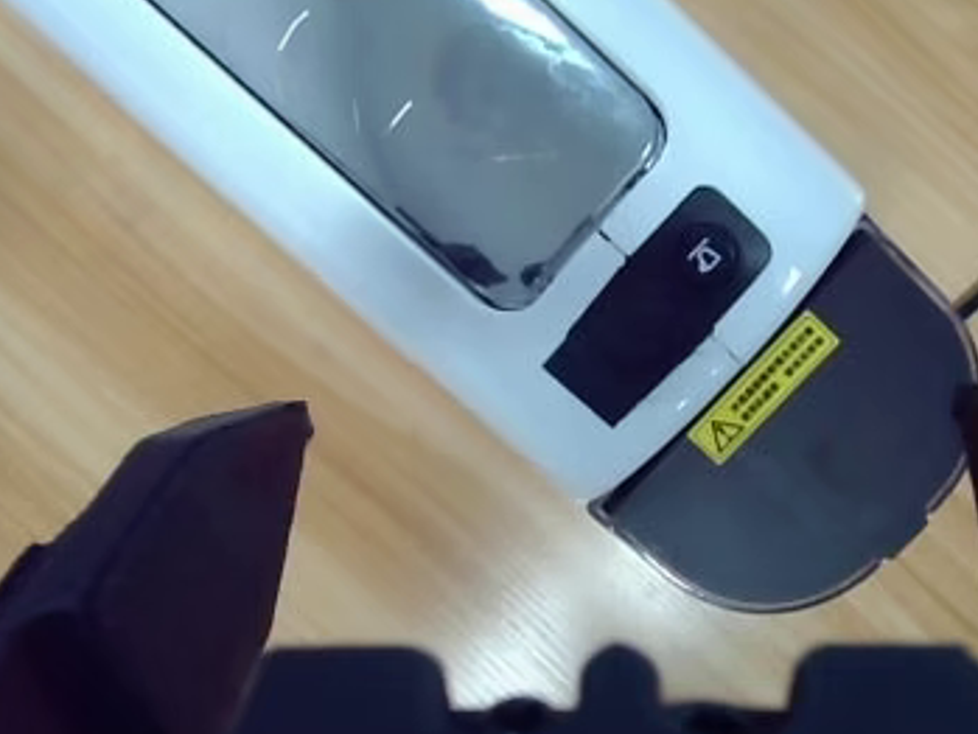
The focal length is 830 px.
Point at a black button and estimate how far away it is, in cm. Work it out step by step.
Location: (676, 287)
Endpoints: (580, 399), (739, 214)
Size in pixels = √((739 − 580)² + (399 − 214)²) = 244 px
Real size ≈ 4.7 cm
Distance = focal length × real size ÷ size in pixels = 830 × 4.7 ÷ 244 = 16.0 cm
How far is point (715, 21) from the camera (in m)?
0.361
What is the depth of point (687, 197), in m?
0.159
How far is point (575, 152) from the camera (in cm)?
15.8
